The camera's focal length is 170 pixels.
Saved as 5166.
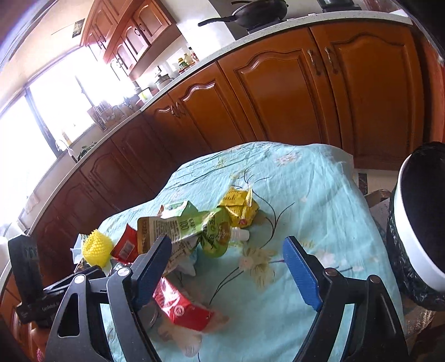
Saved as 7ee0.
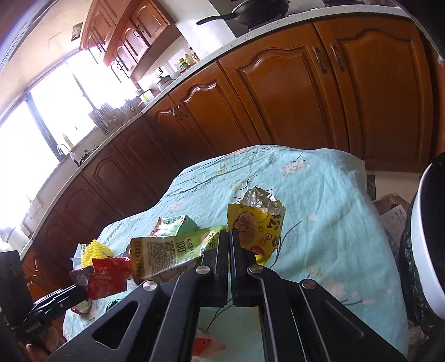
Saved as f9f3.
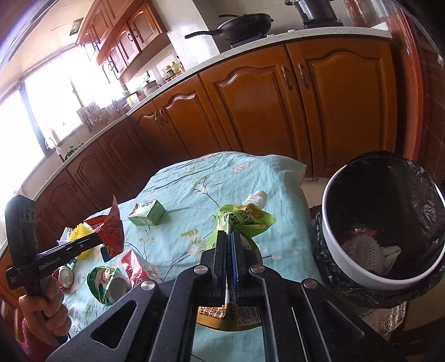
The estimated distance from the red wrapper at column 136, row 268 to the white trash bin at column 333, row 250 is 9.8 inches.
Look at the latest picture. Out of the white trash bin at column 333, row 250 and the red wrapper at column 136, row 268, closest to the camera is the white trash bin.
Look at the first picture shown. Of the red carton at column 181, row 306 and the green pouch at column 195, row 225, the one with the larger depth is the green pouch.
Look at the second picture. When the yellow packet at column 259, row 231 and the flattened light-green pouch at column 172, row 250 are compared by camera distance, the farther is the flattened light-green pouch.
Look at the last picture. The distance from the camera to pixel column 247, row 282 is 2.9 inches.
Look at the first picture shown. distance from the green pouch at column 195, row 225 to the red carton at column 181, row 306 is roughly 4.0 inches
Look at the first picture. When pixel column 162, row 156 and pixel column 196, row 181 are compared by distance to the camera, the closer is pixel column 196, row 181.
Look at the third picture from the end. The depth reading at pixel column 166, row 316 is 7.0 inches.
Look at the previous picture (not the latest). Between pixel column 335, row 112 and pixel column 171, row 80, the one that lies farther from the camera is pixel column 171, row 80.
